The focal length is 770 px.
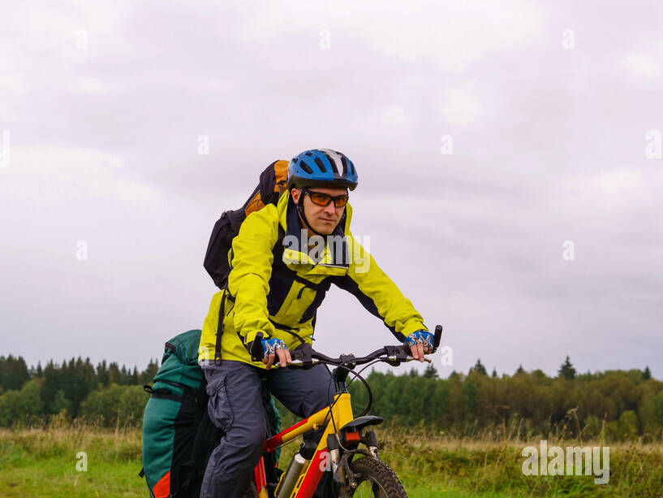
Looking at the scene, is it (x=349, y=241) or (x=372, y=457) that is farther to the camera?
(x=349, y=241)

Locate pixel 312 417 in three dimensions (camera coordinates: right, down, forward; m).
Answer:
(-0.12, 1.01, 4.53)

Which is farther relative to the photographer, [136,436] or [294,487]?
[136,436]

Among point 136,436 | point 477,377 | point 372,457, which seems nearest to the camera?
point 372,457

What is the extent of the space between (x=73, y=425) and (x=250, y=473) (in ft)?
43.5

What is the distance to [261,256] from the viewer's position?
4591 mm

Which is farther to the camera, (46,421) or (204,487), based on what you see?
(46,421)

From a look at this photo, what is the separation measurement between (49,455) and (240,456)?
11522mm

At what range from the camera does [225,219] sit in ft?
16.5

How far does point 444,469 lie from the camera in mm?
10945

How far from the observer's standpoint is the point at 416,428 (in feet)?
41.9

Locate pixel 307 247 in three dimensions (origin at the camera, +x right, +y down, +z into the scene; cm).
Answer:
(-15, -1, 481)

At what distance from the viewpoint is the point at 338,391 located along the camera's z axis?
4.40m

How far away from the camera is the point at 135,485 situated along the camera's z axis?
11341mm

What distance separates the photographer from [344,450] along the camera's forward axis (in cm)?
431

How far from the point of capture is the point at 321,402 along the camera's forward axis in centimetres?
475

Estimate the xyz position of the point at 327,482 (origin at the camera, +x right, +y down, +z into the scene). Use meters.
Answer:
(-0.02, 1.41, 4.58)

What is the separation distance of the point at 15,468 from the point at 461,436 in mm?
8081

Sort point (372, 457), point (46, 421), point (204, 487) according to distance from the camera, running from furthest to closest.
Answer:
point (46, 421) > point (204, 487) > point (372, 457)

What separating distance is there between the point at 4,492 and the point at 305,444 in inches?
349

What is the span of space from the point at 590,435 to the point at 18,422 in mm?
13140

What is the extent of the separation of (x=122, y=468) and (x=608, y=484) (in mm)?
7831

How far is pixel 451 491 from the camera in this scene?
9.71 metres
